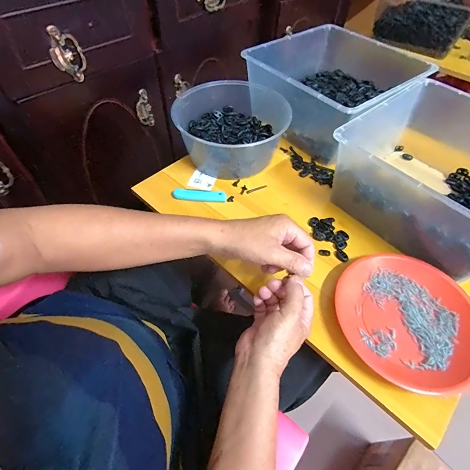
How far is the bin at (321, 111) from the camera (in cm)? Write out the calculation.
Opposite edges: (290, 141), (395, 48)
Actual size ≈ 32.0 cm
Size in the image = sqrt((395 - 290)^2 + (141 - 48)^2) = 140 px
Focal length ≈ 300 px
Distance = focal length * actual size / size in the image = 300 * 32.0 / 140 = 68.6 cm
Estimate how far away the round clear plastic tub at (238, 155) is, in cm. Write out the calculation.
Opposite edges: (171, 118), (292, 118)
Actual size ≈ 25.5 cm
Size in the image = 292 - 171 = 121 px
Distance = focal length * actual size / size in the image = 300 * 25.5 / 121 = 63.2 cm
